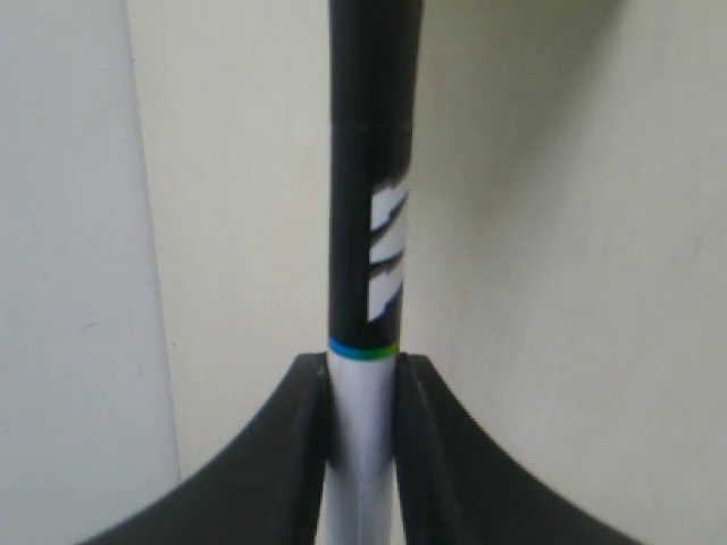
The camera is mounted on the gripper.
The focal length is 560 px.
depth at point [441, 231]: 16.9 centimetres
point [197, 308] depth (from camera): 32.8 centimetres
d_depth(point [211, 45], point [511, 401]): 7.2 centimetres
